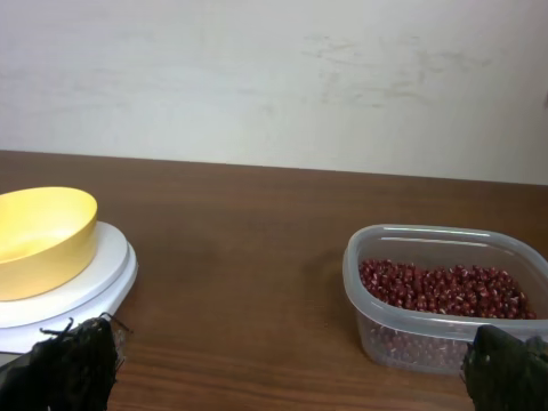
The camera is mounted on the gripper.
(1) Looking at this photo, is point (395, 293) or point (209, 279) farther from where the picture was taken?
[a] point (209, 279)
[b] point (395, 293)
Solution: a
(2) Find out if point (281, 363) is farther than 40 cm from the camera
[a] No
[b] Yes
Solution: a
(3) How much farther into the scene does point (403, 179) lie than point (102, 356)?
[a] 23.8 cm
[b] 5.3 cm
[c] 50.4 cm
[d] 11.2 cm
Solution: c
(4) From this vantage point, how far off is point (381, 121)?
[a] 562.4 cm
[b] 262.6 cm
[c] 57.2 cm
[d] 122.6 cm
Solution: c
